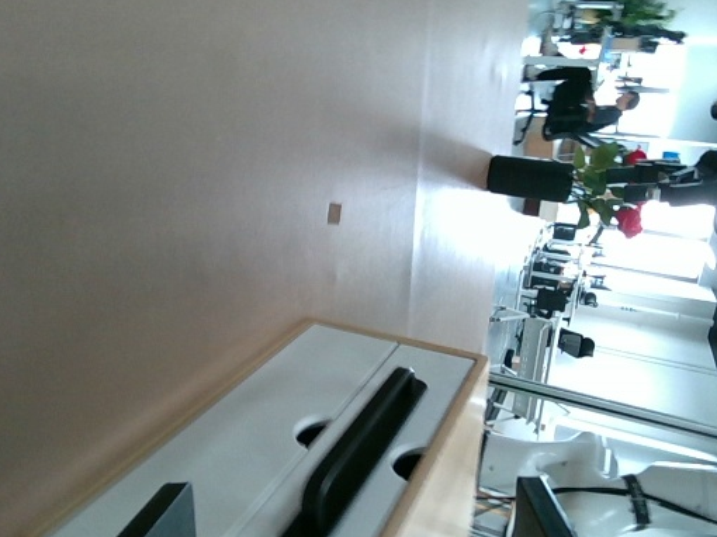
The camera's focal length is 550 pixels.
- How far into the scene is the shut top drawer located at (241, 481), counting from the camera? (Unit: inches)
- 14.7 inches
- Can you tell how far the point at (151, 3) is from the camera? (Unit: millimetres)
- 359 millimetres
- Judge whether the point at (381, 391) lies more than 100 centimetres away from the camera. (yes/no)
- No
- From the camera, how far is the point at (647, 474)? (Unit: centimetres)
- 92.5 centimetres
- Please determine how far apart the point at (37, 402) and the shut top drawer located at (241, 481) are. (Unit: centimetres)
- 13.5 centimetres
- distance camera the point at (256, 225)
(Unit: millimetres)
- 501 millimetres
